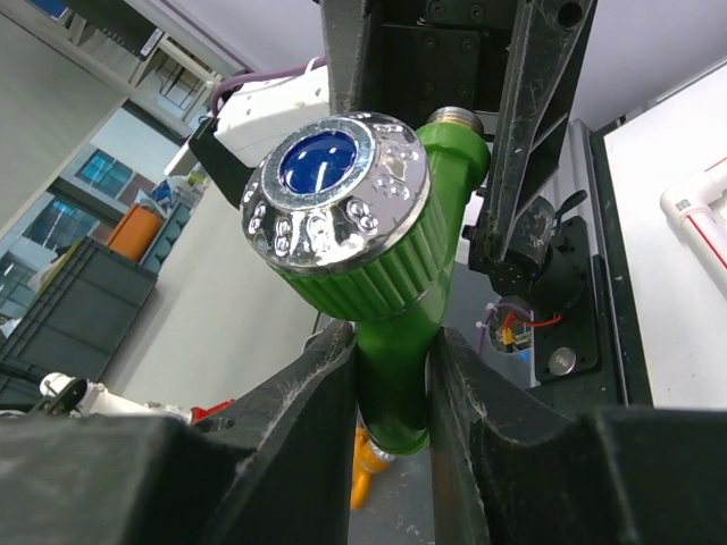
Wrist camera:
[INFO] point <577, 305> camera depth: 0.485 meters
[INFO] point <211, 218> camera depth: 2.933 meters
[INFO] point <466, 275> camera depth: 0.692 meters
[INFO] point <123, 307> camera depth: 2.290 meters
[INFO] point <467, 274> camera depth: 0.689 meters
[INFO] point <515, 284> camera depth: 0.473 meters
